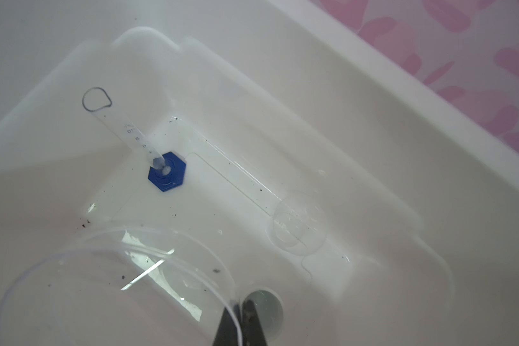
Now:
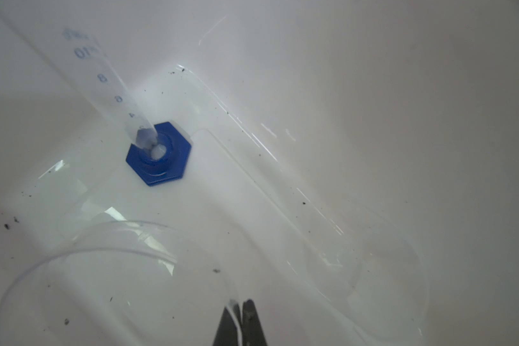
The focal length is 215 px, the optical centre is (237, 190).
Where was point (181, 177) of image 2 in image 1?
[181, 184]
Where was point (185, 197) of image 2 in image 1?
[185, 195]
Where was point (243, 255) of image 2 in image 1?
[225, 227]
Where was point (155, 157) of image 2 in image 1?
[164, 173]
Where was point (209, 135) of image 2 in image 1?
[196, 156]
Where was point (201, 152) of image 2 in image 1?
[192, 166]
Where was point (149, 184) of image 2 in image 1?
[163, 191]
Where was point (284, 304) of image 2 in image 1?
[255, 255]
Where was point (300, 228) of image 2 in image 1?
[260, 206]
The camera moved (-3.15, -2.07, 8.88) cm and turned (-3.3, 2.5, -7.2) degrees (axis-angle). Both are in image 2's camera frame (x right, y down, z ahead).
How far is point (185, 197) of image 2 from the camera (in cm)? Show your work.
Same point in image 1: (185, 195)
Lens distortion: small
Without the rotation = (185, 195) rotated by (3.3, -2.5, 7.2) degrees = (175, 175)
Disparity in y = 175 - 197 = -22 px
Pixels from centre = 175 - 190 = -15 px
Depth = (focal length * move down - pixels from centre * move ahead) / disparity = (215 * (-2.07) - (-15) * 8.88) / (-22) = (-445.05 - (-133.2)) / (-22) = -311.85 / (-22) = 14.2 cm
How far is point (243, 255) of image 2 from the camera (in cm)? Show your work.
Same point in image 1: (225, 227)
Lens distortion: small
Without the rotation = (225, 227) rotated by (3.3, -2.5, 7.2) degrees = (212, 212)
Disparity in y = 212 - 255 = -43 px
Pixels from centre = 212 - 190 = 22 px
Depth = (focal length * move down - pixels from centre * move ahead) / disparity = (215 * (-2.07) - 22 * 8.88) / (-43) = (-445.05 - 195.36) / (-43) = -640.41 / (-43) = 14.9 cm
